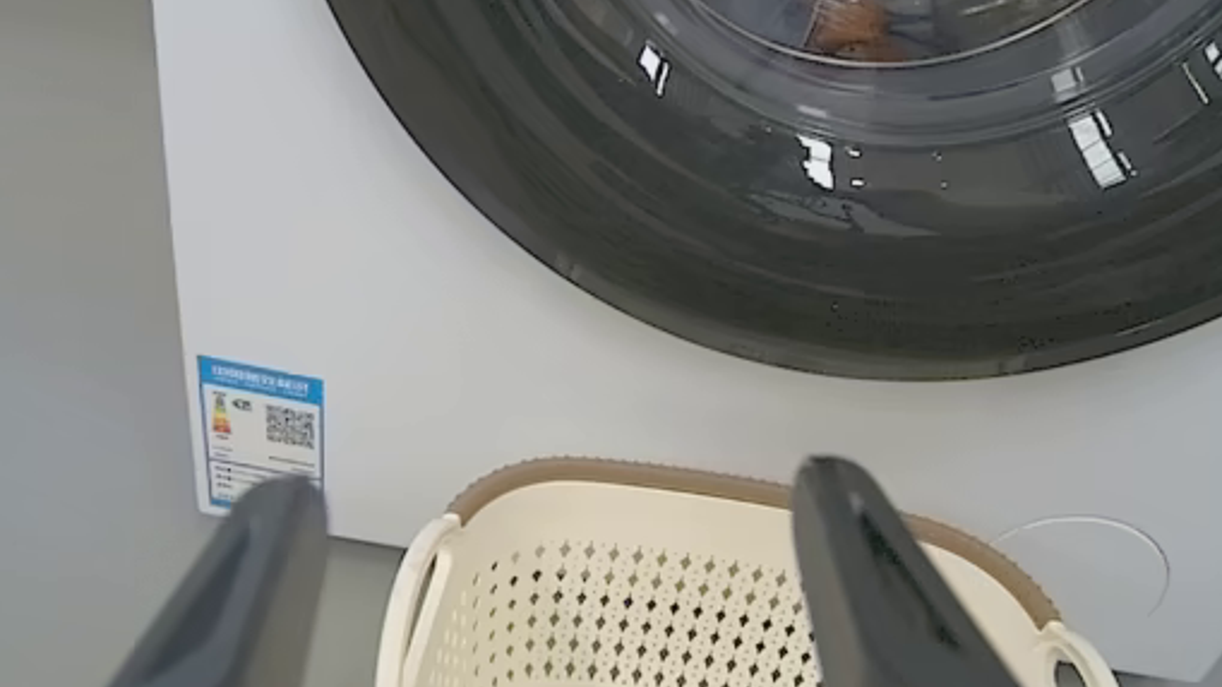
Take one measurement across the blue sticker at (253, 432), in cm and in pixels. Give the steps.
True size ≈ 6.8 cm
Opposite edges: (200, 432), (325, 432)
Apparent size = 325 − 200 = 125 px
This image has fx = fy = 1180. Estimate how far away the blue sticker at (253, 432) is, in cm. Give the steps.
Depth = focal length × true size / apparent size = 1180 × 6.8 / 125 = 64.2 cm
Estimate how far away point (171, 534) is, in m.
0.659
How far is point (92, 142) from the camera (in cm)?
99.2
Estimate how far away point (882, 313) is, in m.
0.487
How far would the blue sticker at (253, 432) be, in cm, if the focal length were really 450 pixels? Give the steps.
Depth = focal length × true size / apparent size = 450 × 6.8 / 125 = 24.5 cm
